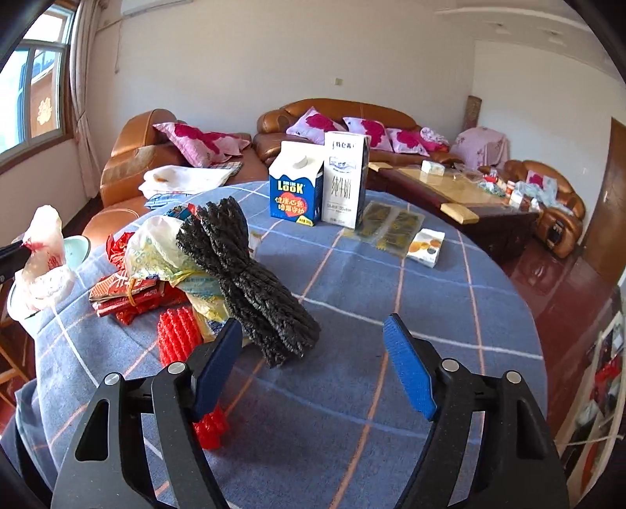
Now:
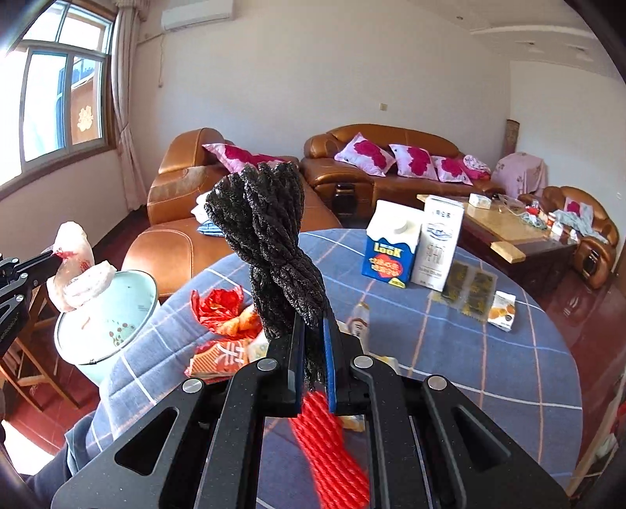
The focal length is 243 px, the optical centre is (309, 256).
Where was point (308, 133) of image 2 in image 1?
[260, 110]
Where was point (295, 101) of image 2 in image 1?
[249, 78]
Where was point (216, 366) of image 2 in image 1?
[109, 289]
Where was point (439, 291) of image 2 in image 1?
[352, 228]
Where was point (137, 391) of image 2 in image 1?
[56, 325]
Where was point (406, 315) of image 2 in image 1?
[308, 248]
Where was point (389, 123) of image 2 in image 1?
[344, 97]
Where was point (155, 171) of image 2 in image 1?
[108, 155]
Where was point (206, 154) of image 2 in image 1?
[156, 133]
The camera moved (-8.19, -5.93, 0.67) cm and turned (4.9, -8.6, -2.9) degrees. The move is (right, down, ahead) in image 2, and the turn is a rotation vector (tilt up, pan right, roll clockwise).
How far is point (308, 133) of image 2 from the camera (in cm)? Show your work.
Match in image 1: (260, 110)
Lens distortion: too large to triangulate
Depth by eye ≈ 242.3 cm
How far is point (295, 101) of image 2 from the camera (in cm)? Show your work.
Match in image 1: (249, 78)
Lens distortion: too large to triangulate
Depth by eye ≈ 221.0 cm
